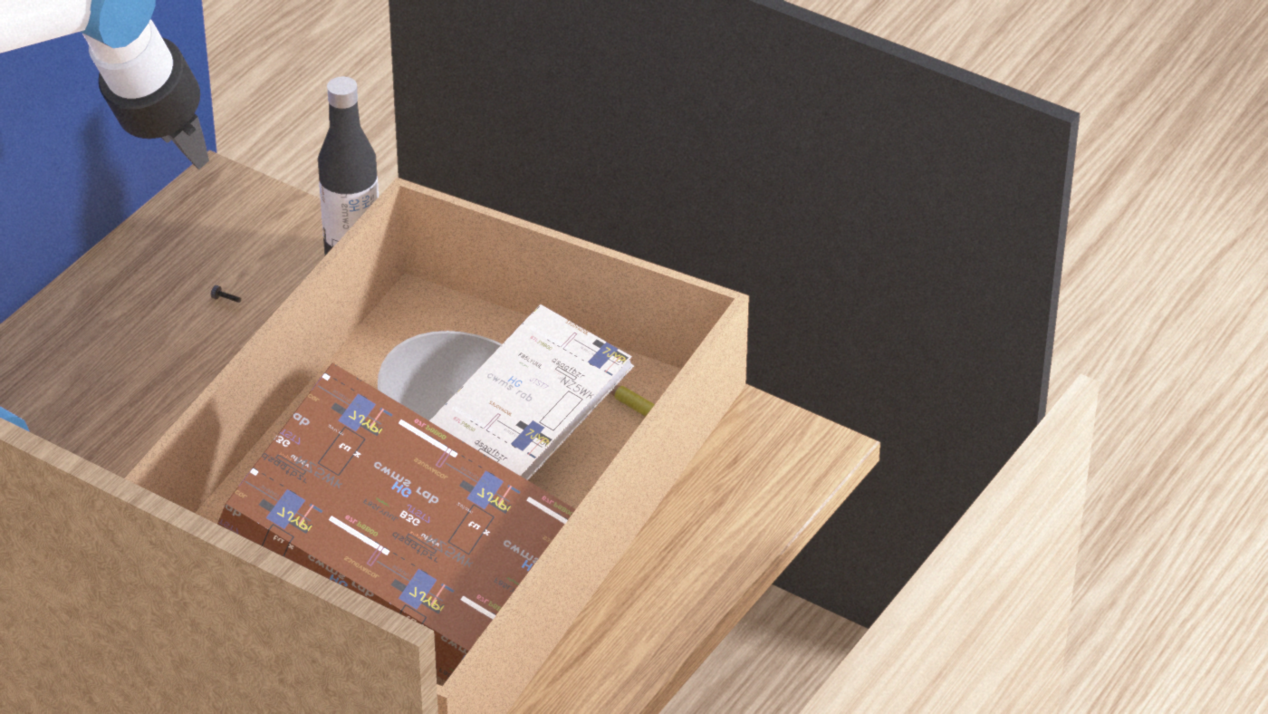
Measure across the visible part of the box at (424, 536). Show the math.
True span ≈ 26.1 cm
Endpoints: (278, 435), (510, 595)
Span in the image = √((510 - 278)² + (595 - 435)²) = 282 px
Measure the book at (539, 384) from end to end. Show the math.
True span ≈ 16.4 cm
Endpoints: (479, 449), (588, 332)
Span in the image = √((588 - 479)² + (449 - 332)²) = 160 px
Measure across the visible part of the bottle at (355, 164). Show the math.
True span ≈ 5.9 cm
Endpoints: (318, 167), (376, 163)
Span in the image = √((376 - 318)² + (167 - 163)²) = 58 px
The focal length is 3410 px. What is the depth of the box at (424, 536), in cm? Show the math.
Distance from the camera = focal length · true span / span in the image = 3410 · 26.1 / 282 = 315.6 cm
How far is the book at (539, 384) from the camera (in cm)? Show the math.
Distance from the camera = focal length · true span / span in the image = 3410 · 16.4 / 160 = 349.5 cm
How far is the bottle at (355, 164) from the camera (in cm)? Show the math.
Distance from the camera = focal length · true span / span in the image = 3410 · 5.9 / 58 = 346.9 cm
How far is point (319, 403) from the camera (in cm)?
318.7
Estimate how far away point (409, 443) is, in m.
3.193
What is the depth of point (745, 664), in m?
4.078
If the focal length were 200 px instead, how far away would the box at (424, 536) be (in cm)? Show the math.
Distance from the camera = focal length · true span / span in the image = 200 · 26.1 / 282 = 18.5 cm
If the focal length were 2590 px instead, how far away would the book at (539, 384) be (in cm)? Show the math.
Distance from the camera = focal length · true span / span in the image = 2590 · 16.4 / 160 = 265.5 cm
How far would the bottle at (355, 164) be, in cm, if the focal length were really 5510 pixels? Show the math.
Distance from the camera = focal length · true span / span in the image = 5510 · 5.9 / 58 = 560.5 cm
